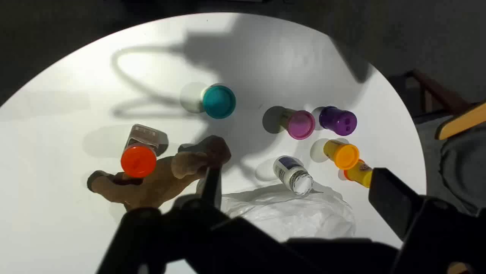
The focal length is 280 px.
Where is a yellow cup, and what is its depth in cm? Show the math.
Pixel: (341, 152)
Edge pixels: (330, 140), (354, 164)
Size in the image = √((354 - 330)² + (164 - 140)²) = 34 px
Actual size ≈ 6.6 cm
Distance from the camera = focal length × actual size / size in the image = 280 × 6.6 / 34 = 54.4 cm
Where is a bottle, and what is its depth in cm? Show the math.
Pixel: (291, 172)
Edge pixels: (284, 184), (302, 166)
Size in the image = √((302 - 284)² + (184 - 166)²) = 25 px
Actual size ≈ 4.5 cm
Distance from the camera = focal length × actual size / size in the image = 280 × 4.5 / 25 = 50.4 cm
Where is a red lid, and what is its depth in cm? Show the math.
Pixel: (139, 159)
Edge pixels: (138, 145), (138, 177)
Size in the image = 177 - 145 = 32 px
Actual size ≈ 4.4 cm
Distance from the camera = focal length × actual size / size in the image = 280 × 4.4 / 32 = 38.5 cm
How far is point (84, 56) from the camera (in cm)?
40.6
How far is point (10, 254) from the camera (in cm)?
45.8
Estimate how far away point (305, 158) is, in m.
0.560
